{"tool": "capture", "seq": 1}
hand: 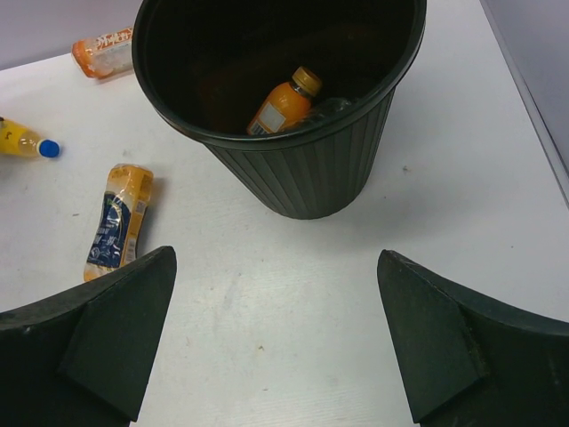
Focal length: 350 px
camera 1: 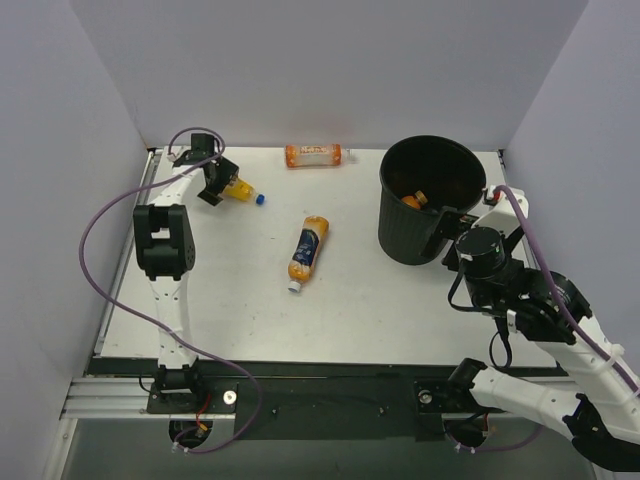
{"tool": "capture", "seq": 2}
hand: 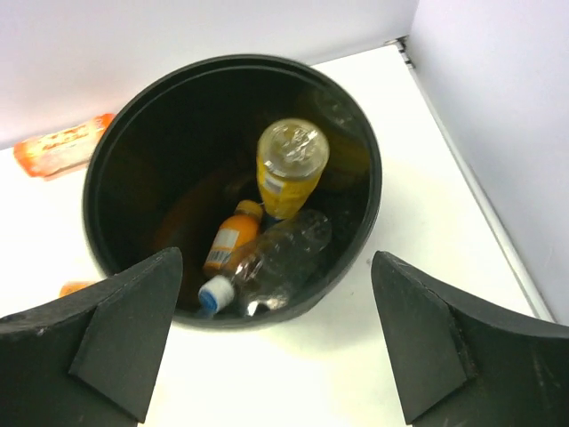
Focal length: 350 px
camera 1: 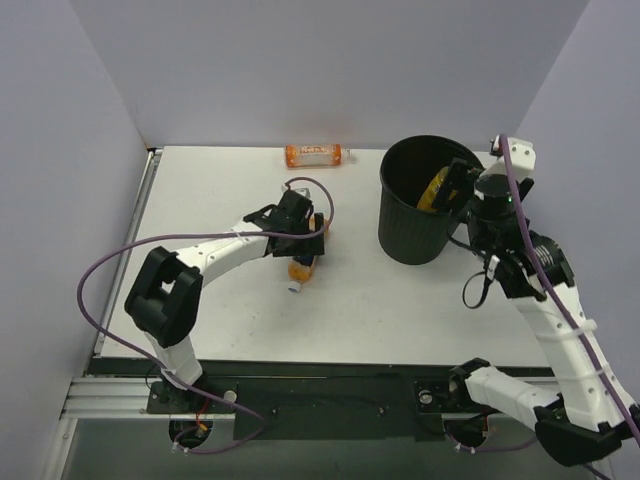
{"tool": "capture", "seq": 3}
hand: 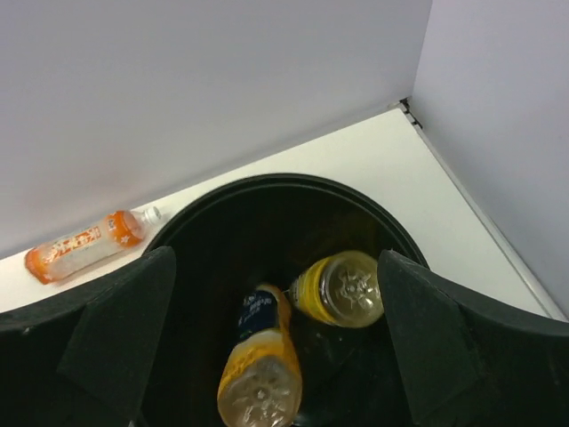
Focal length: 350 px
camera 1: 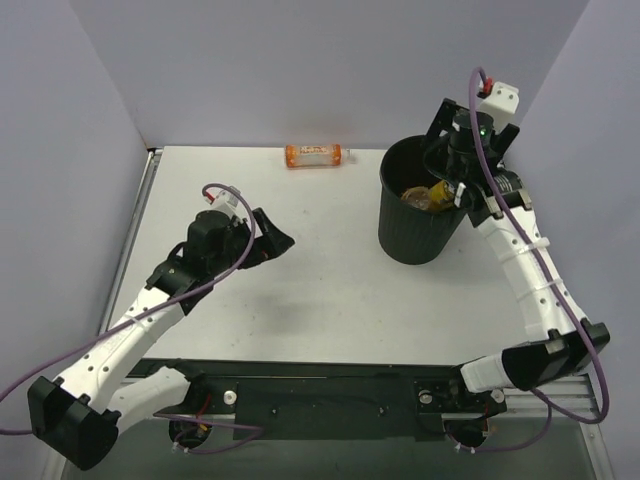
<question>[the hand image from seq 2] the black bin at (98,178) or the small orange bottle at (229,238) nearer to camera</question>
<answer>the black bin</answer>
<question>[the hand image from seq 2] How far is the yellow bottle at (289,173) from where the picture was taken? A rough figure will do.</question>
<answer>13 inches</answer>
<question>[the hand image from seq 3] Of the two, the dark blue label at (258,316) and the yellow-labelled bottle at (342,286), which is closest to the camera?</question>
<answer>the yellow-labelled bottle</answer>
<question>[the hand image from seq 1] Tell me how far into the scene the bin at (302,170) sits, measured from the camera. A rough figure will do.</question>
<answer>12 inches</answer>
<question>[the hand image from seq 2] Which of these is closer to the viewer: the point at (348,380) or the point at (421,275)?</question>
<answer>the point at (421,275)</answer>
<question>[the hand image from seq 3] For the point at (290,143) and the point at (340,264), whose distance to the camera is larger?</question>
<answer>the point at (290,143)</answer>
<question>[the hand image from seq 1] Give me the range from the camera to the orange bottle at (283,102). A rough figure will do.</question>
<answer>18 inches</answer>
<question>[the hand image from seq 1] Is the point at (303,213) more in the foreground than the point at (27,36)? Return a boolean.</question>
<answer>true</answer>
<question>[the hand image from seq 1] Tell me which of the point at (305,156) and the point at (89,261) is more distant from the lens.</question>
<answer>the point at (89,261)</answer>
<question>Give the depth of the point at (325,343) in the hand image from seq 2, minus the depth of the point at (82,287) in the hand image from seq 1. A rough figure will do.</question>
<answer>14 inches</answer>
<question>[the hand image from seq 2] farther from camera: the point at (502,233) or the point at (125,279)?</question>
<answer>the point at (502,233)</answer>
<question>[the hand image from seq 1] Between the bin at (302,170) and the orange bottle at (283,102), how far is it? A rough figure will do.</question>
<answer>7 inches</answer>
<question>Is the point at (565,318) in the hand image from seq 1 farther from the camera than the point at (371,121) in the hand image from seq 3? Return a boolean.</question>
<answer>false</answer>
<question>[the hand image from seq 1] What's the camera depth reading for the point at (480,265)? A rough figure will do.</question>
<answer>17 inches</answer>
